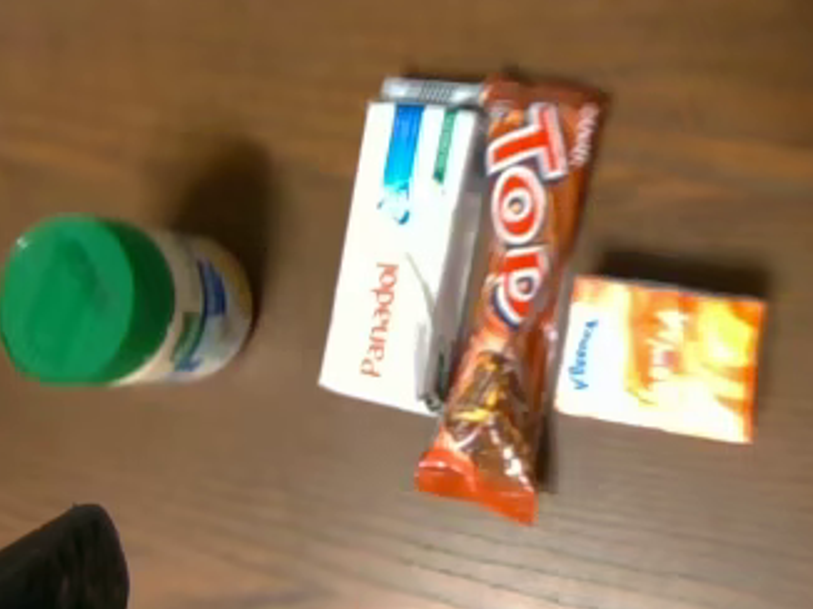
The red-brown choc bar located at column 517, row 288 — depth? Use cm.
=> 32.1 cm.
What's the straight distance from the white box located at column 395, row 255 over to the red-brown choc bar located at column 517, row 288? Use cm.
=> 5.4 cm.
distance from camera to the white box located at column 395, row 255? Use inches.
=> 13.2 in.
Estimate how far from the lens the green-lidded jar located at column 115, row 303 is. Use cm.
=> 30.5 cm.
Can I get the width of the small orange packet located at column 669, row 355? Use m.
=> 0.071 m.
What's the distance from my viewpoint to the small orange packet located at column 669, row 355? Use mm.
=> 302 mm.
